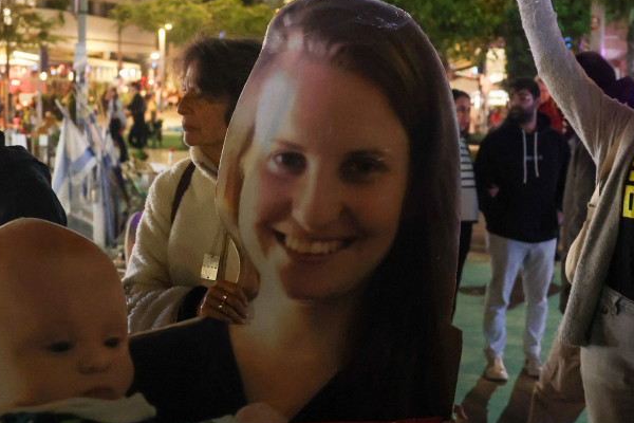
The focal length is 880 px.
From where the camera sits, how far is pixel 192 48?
227 cm

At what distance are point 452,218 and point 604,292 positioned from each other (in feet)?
5.23

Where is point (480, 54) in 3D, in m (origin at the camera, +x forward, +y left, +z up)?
(31.02, -5.69, 5.51)

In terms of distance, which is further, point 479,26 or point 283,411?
point 479,26

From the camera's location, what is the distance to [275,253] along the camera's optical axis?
65.7 inches

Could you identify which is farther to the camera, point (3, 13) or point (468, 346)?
point (3, 13)

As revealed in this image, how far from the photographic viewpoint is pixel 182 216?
228 centimetres

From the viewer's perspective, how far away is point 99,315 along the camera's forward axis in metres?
1.62

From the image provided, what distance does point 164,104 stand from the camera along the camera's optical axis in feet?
180

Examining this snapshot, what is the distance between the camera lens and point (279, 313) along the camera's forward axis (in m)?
1.70

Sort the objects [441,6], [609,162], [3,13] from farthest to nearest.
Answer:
1. [3,13]
2. [441,6]
3. [609,162]

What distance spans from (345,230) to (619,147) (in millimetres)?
1786

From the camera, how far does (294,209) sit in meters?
1.64

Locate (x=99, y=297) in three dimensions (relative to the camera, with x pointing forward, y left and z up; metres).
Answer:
(1.61, 0.40, -0.16)

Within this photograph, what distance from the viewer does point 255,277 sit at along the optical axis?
169 centimetres

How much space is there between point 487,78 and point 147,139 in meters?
13.7

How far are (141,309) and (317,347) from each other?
0.58m

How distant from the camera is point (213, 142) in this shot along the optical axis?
223 centimetres

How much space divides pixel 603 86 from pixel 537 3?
1.85 m

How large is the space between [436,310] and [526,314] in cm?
438

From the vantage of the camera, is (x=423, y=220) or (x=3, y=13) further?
(x=3, y=13)

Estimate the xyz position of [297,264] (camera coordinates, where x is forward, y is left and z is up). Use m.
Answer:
(1.67, 0.04, -0.10)

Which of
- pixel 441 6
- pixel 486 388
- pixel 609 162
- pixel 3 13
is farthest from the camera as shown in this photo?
pixel 3 13
